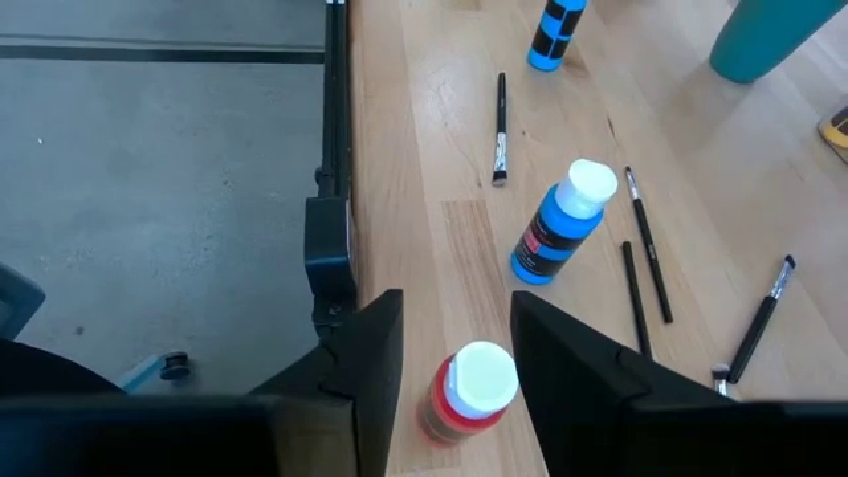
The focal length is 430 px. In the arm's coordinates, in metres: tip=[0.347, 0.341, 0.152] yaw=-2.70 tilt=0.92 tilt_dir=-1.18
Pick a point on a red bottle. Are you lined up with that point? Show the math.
Red bottle: pixel (471, 388)
Going straight down, the gripper lands at: (433, 390)
Gap right in the image ≈ 0.012 m
Gap up in the image ≈ -0.005 m
Image right, in the arm's axes = (cos(yaw), sin(yaw)) = (cos(-2.70), sin(-2.70)) = (-0.904, -0.427)
Image up, in the arm's axes = (-sin(yaw), cos(yaw)) = (0.427, -0.904)
Move = gap right × image right + gap up × image up = 0.012 × (-0.904, -0.427) + (-0.005) × (0.427, -0.904) = (-0.013, -0.001) m
Target = tip + move = (0.347, 0.341) + (-0.013, -0.001) = (0.334, 0.340) m
Length of the move = √((-0.013)² + (-0.001)²) = 0.013 m
Lined up (within 0.02 m)? 0.013 < 0.02, so yes
